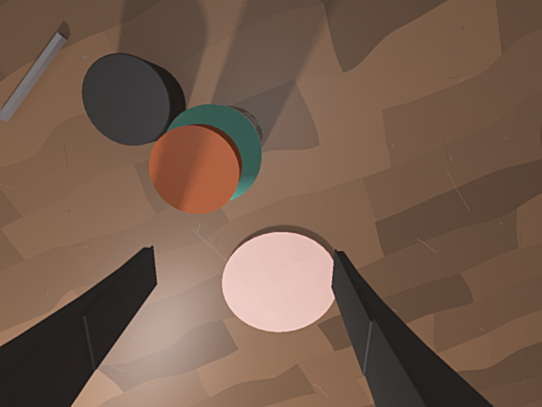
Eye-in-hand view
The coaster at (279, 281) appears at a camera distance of 9.1 inches.
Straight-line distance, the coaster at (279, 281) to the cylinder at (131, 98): 6.6 inches.
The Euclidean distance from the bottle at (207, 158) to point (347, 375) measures 10.7 inches.
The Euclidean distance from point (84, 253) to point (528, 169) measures 13.8 inches.
